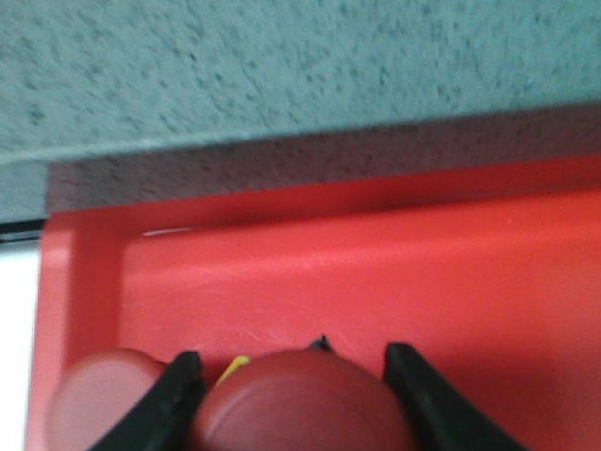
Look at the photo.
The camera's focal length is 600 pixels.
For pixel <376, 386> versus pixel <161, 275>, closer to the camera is pixel <376, 386>.
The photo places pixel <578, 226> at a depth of 25.6 cm.
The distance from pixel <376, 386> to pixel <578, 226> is 19.3 cm.
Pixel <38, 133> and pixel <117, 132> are 2.5 cm apart.
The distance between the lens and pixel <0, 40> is 20.3 cm.
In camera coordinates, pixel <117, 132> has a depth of 18.6 cm.
